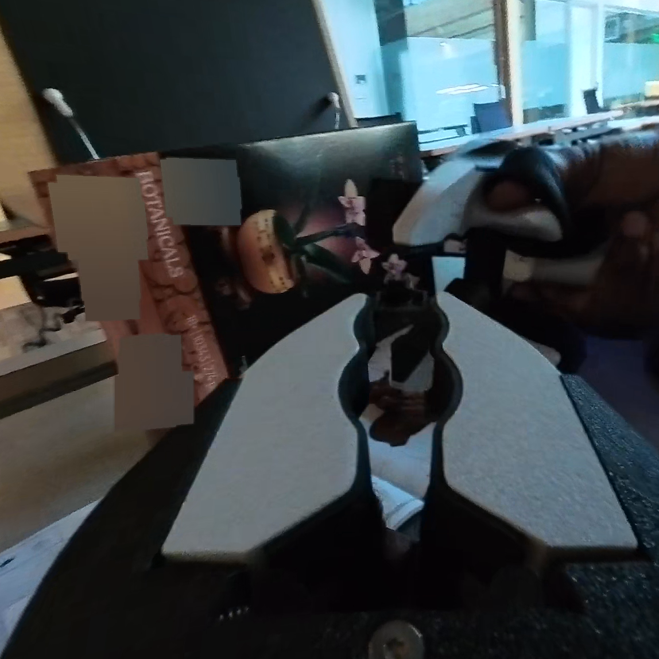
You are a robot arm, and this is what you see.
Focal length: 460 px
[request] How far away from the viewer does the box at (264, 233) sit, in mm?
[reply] 352 mm
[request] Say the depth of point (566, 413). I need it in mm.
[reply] 80 mm
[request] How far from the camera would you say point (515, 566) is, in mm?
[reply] 58 mm
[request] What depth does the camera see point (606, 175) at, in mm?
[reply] 188 mm
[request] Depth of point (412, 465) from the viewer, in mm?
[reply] 264 mm
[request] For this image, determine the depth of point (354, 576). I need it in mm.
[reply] 193 mm
